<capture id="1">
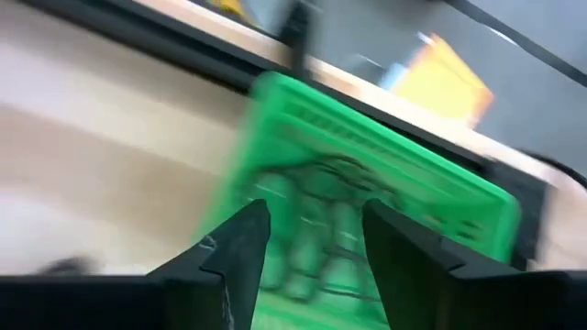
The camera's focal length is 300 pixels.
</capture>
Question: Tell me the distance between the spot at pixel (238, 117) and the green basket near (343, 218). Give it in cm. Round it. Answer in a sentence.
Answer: distance from the spot at pixel (238, 117) to the green basket near (343, 218) is roughly 9 centimetres

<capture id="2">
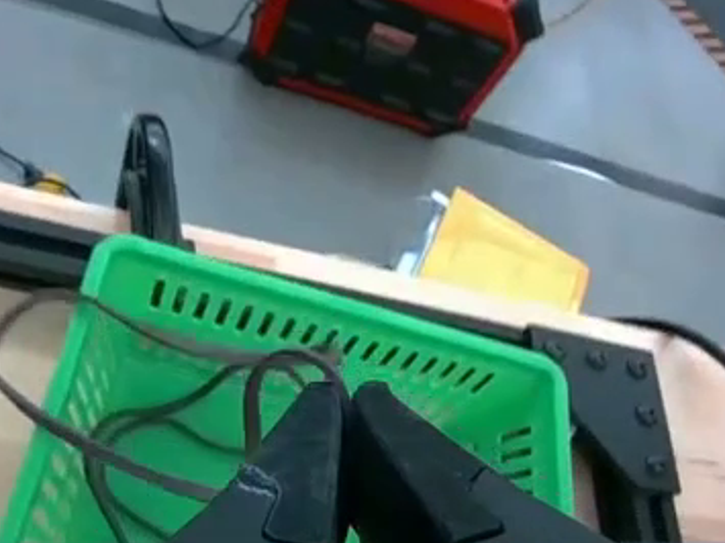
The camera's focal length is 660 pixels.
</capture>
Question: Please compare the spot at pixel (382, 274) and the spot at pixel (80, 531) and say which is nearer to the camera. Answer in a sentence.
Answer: Of the spot at pixel (80, 531) and the spot at pixel (382, 274), the one nearer the lens is the spot at pixel (80, 531).

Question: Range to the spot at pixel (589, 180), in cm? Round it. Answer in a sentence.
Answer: In camera coordinates, the spot at pixel (589, 180) has a depth of 180 centimetres.

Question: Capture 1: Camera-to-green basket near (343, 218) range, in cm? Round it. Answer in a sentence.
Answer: The green basket near (343, 218) has a depth from the camera of 19 centimetres.

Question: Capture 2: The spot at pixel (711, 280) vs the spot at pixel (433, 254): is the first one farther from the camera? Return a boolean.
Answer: true

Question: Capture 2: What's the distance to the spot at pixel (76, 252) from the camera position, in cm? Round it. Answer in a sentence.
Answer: Along the camera's viewing axis, the spot at pixel (76, 252) is 22 centimetres out.

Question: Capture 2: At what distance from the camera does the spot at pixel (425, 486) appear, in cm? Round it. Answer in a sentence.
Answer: Measured from the camera, the spot at pixel (425, 486) is 7 centimetres away.

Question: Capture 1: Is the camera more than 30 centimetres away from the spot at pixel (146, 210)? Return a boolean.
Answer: false

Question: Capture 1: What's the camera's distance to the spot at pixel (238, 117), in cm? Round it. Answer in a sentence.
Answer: The distance from the camera to the spot at pixel (238, 117) is 18 centimetres.

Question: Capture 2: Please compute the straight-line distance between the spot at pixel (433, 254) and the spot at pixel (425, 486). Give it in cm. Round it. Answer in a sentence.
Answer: A string stretched from the spot at pixel (433, 254) to the spot at pixel (425, 486) would measure 116 centimetres.

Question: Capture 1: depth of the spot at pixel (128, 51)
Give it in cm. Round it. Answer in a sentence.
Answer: In camera coordinates, the spot at pixel (128, 51) has a depth of 17 centimetres.

